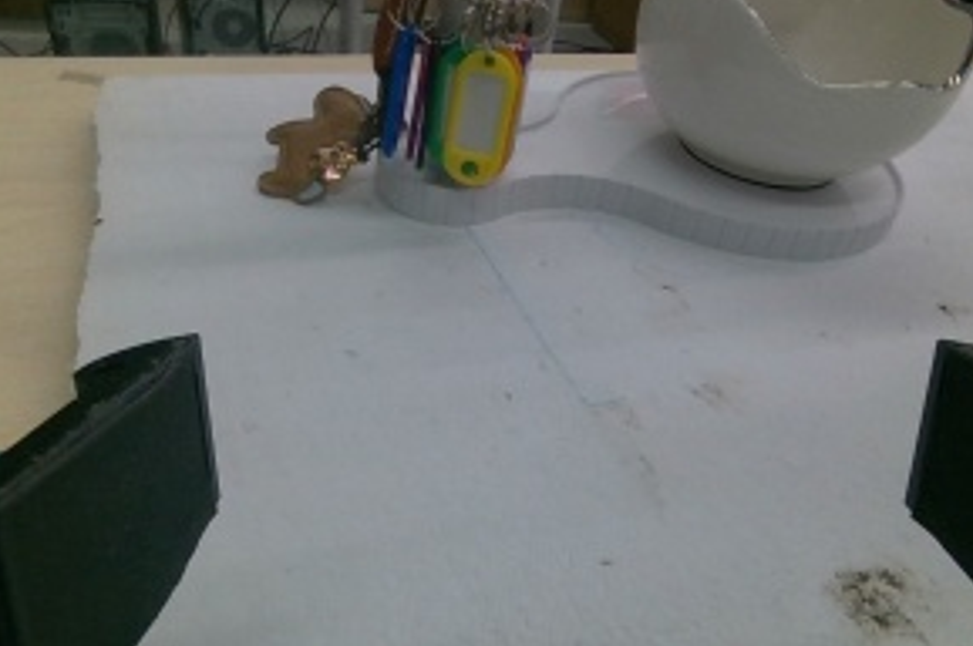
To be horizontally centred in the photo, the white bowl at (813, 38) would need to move left.
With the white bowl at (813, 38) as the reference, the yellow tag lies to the left in the picture.
